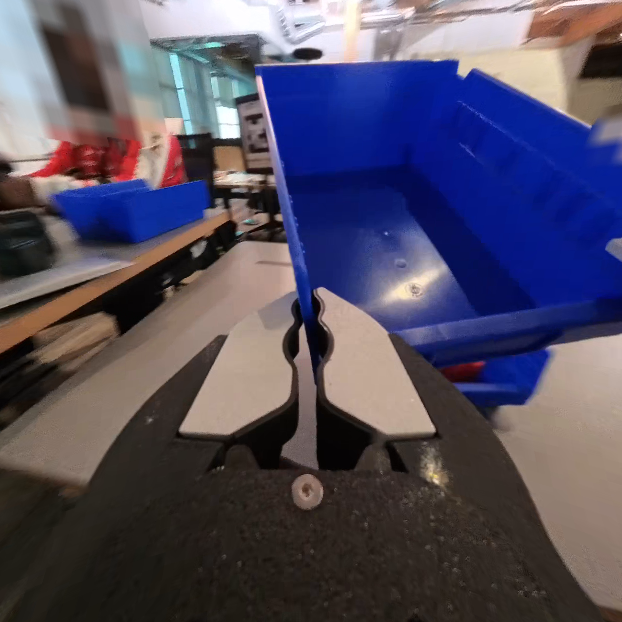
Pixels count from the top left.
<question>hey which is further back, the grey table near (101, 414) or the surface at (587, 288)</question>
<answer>The grey table near (101, 414)</answer>
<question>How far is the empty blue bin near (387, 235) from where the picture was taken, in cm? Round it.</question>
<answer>26 cm</answer>
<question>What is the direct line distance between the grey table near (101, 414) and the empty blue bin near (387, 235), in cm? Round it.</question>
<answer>42 cm</answer>
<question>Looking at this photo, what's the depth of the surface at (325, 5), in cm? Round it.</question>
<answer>391 cm</answer>
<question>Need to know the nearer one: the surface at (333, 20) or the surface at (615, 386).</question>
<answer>The surface at (615, 386)</answer>
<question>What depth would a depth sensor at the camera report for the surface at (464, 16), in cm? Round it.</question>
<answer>420 cm</answer>
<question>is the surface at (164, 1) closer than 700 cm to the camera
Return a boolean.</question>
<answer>True</answer>
